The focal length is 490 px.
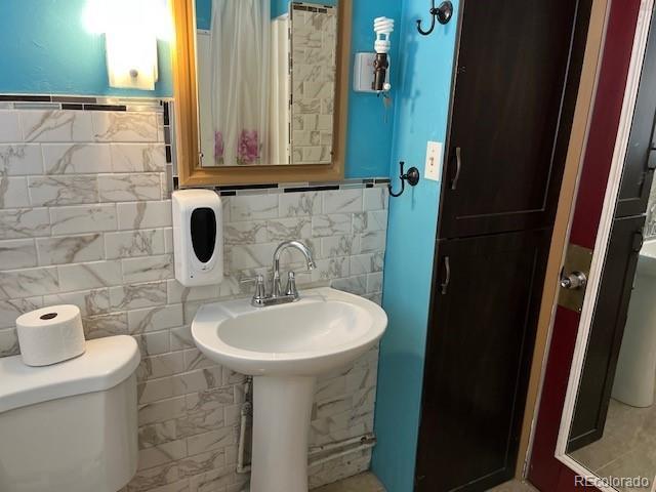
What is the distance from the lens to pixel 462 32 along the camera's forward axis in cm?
140

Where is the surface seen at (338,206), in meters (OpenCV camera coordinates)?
(0.04, -0.14, 1.72)

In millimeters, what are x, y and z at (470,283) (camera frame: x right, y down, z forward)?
(492, 129, 1677)

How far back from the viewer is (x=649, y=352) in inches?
65.5

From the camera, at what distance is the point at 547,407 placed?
1925 millimetres

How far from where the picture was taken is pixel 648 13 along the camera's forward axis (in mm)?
1473

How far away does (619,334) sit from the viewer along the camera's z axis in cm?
172

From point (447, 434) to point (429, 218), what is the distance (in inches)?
32.2

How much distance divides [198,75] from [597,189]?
134 cm

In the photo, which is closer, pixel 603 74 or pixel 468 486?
pixel 603 74

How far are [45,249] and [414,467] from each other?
141 centimetres

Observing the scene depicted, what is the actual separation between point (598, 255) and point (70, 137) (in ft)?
5.55

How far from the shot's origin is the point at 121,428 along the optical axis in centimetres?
135

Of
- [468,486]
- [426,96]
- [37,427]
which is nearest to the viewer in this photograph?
[37,427]

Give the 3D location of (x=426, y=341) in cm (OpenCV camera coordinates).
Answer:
(33, 32, 165)

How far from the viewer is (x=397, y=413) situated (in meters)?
1.85

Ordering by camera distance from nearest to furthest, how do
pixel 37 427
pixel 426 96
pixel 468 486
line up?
pixel 37 427, pixel 426 96, pixel 468 486

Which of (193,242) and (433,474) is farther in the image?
(433,474)

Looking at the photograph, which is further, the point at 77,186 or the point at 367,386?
the point at 367,386

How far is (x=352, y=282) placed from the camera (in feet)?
5.98

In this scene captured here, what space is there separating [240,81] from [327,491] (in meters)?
1.58

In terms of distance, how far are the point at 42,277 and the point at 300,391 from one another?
0.80m

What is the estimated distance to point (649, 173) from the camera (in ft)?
5.14
